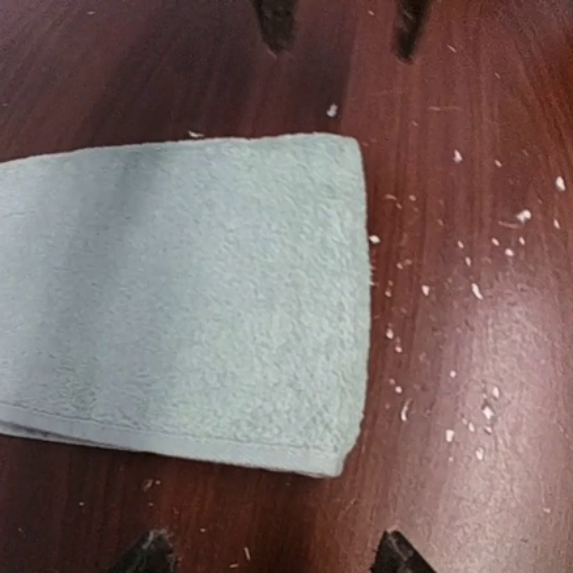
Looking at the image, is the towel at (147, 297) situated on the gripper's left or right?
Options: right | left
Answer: left
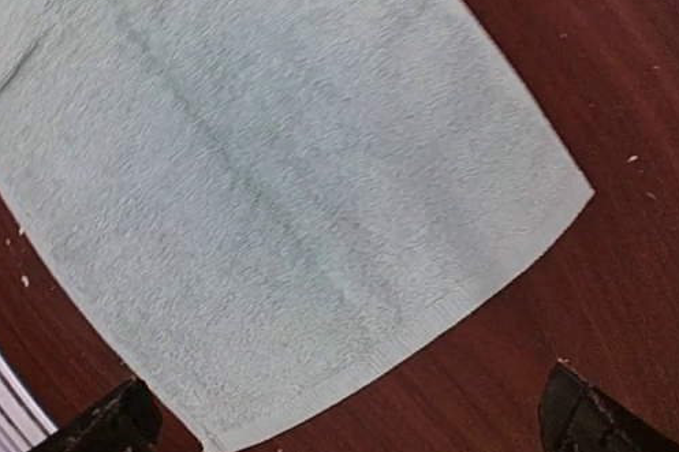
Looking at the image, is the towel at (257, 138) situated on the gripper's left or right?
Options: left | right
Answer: left
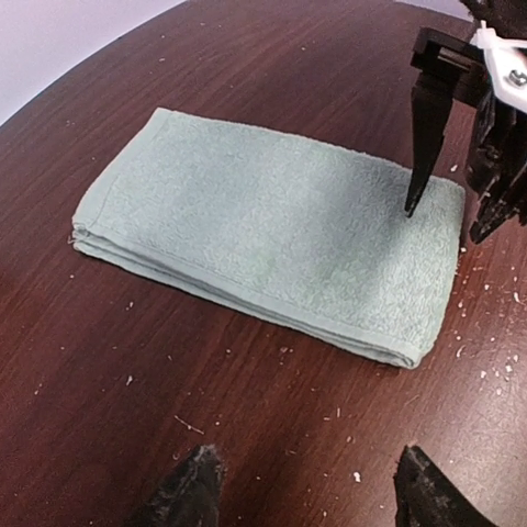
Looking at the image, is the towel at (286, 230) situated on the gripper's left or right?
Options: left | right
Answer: left
